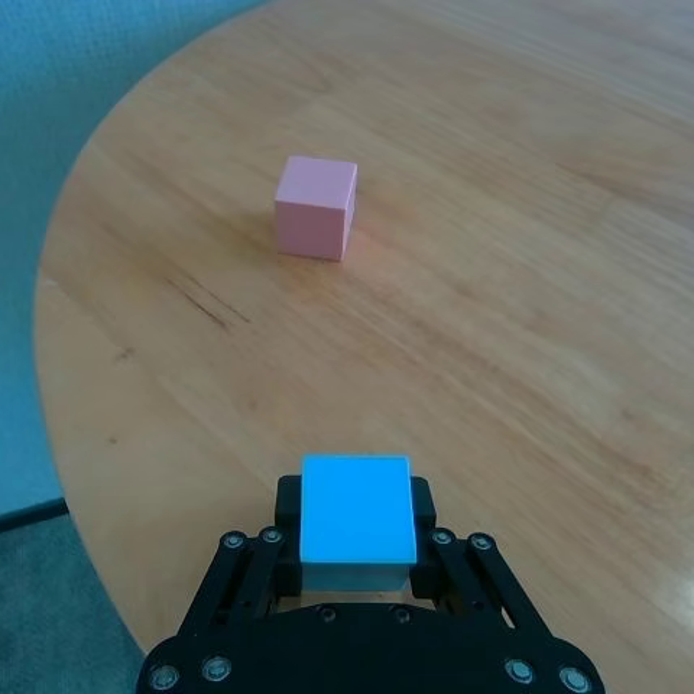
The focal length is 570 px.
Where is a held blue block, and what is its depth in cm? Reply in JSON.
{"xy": [356, 509], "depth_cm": 14.3}
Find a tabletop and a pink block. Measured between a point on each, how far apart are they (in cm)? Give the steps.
Tabletop: pixel (555, 289), depth ~ 24.4 cm
Pink block: pixel (317, 207), depth ~ 22.8 cm
Offset across the image ~ 10.8 cm
Depth offset = 24.4 - 22.8 = 1.6 cm
Straight-line distance = sqrt(offset across the image**2 + depth offset**2) = sqrt(10.8**2 + 1.6**2) = 10.9 cm
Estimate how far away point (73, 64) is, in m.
0.425
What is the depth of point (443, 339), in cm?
22.7
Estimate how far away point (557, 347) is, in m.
0.226
